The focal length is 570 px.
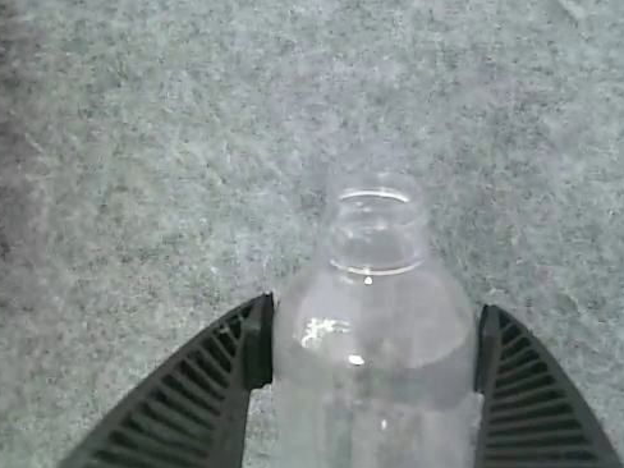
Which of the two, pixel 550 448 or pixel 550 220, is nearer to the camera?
pixel 550 448

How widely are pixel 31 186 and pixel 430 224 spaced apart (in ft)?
0.472

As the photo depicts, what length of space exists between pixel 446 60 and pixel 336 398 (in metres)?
0.154

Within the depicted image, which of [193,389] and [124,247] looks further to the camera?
[124,247]

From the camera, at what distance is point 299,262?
7.94 inches

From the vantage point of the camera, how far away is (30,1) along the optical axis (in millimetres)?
241

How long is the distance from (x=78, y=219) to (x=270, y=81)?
8.8 cm

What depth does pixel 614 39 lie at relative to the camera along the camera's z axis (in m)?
0.232

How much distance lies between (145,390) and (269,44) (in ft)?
0.556

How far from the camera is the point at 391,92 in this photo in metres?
0.225

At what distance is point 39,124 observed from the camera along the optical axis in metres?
0.222

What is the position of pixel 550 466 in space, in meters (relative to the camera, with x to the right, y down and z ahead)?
(0.034, 0.034, 0.082)

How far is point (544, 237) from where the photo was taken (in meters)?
0.203

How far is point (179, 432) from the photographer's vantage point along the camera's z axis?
92mm

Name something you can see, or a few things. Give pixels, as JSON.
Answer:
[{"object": "uncapped bottle", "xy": [371, 359]}]

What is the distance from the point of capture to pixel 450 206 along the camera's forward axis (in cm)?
20.8

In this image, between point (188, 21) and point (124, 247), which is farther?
point (188, 21)

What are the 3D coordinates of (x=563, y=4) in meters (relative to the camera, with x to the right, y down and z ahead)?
(0.106, -0.097, 0.238)
